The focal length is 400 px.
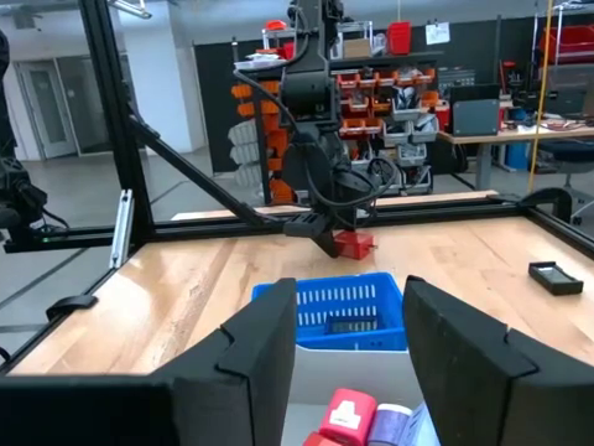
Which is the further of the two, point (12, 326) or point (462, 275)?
point (12, 326)

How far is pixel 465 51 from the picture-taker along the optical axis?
4.202 meters

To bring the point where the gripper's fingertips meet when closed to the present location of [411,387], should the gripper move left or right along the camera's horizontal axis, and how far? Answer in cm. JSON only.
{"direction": "right", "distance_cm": 7.7}

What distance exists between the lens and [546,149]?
2678 millimetres

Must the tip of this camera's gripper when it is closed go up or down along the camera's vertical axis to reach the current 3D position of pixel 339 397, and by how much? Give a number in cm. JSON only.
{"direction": "down", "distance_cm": 11.3}

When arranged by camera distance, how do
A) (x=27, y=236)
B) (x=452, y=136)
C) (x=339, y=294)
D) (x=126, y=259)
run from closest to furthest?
(x=339, y=294) < (x=126, y=259) < (x=27, y=236) < (x=452, y=136)

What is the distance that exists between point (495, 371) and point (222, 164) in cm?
447.8

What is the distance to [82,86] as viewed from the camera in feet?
15.455

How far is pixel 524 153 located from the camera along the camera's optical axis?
3.518 metres

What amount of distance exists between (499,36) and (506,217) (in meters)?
4.370

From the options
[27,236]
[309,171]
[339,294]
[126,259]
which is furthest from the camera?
[27,236]

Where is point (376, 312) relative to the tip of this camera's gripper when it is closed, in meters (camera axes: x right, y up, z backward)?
(0.073, -0.079, -0.324)

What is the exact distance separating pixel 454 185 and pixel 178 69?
134.81 inches

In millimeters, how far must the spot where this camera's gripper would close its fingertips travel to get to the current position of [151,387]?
79

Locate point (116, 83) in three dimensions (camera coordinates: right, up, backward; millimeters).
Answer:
(-300, 232, -672)

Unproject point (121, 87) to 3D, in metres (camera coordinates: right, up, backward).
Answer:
(-0.294, 0.228, -0.678)

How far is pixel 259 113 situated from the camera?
8.369 feet

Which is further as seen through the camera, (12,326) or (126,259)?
(12,326)

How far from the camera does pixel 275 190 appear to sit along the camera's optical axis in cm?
276.1

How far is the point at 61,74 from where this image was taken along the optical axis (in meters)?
4.649

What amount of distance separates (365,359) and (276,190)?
247.1 centimetres

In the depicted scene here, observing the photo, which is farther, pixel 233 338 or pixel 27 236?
pixel 27 236

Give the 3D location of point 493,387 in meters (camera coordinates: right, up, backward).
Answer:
(0.031, -0.026, -0.061)

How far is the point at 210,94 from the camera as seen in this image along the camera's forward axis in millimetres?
4221

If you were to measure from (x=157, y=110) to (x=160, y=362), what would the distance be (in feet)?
16.438

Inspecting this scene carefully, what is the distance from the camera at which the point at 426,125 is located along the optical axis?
216.1 centimetres

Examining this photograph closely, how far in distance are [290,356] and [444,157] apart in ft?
12.764
